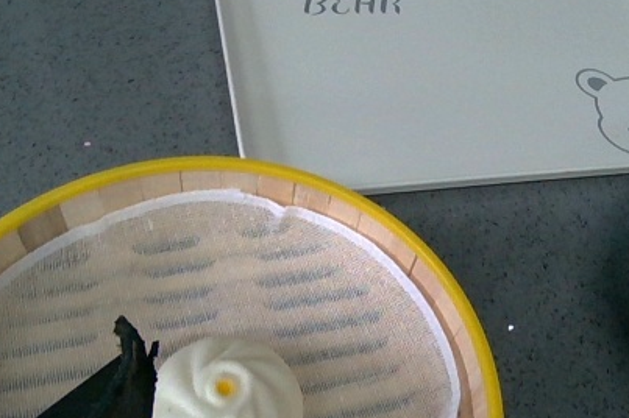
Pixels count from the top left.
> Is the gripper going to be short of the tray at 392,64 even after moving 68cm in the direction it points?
No
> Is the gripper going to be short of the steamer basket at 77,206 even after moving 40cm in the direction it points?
No
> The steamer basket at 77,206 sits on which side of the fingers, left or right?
Left, I think.
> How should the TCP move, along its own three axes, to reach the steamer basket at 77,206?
It's 12.4cm to the left, 4.9cm down and 15.4cm forward in the gripper's frame.
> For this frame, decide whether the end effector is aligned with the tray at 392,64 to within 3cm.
No
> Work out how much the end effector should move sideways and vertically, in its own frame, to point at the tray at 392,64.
The sideways and vertical offset from the gripper's axis to the tray at 392,64 is 2.1cm to the right and 4.8cm down.
